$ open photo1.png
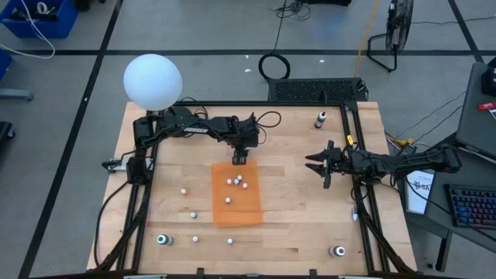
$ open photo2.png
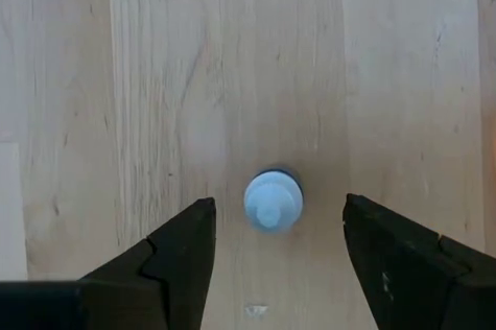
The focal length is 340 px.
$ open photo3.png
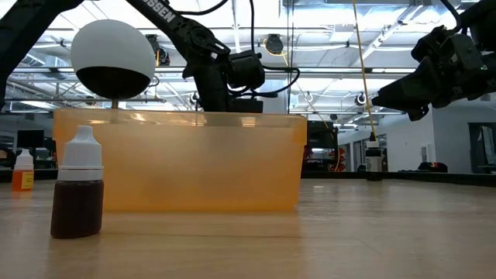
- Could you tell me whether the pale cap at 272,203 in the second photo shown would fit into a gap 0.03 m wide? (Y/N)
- Y.
